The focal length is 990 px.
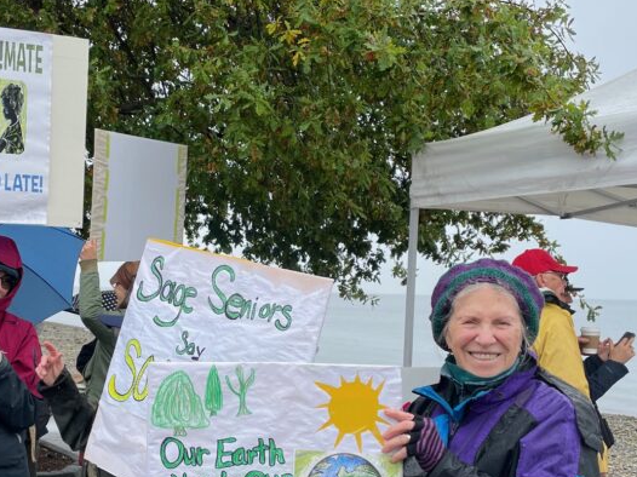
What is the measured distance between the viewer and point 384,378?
2282mm

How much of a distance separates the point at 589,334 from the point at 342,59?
2.38 metres

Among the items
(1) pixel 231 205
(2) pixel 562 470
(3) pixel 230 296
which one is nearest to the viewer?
(2) pixel 562 470

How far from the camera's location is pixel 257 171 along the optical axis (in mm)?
7527

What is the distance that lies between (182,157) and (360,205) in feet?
13.2

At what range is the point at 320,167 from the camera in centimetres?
770

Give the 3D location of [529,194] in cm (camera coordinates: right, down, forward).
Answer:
(138, -28, 671)

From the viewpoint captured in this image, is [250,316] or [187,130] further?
[187,130]

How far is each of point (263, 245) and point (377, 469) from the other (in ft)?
28.1

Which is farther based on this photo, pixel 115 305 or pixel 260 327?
pixel 115 305

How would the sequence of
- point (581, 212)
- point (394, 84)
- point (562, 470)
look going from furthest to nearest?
1. point (581, 212)
2. point (394, 84)
3. point (562, 470)

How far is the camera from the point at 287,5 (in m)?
6.93

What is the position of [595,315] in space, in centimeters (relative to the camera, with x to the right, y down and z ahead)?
(253, 71, 934)

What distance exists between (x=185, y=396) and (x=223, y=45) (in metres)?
4.95

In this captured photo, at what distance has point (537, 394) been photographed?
230 centimetres

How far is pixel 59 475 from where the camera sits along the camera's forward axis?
918 centimetres

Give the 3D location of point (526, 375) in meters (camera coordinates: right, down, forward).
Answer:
(0.48, 0.32, 2.32)

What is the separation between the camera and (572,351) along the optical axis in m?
5.25

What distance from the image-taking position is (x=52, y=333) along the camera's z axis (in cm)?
3953

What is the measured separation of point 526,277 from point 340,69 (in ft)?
16.1

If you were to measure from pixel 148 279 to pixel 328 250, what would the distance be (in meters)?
7.13

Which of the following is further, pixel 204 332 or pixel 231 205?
pixel 231 205

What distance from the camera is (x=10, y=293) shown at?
4.04m
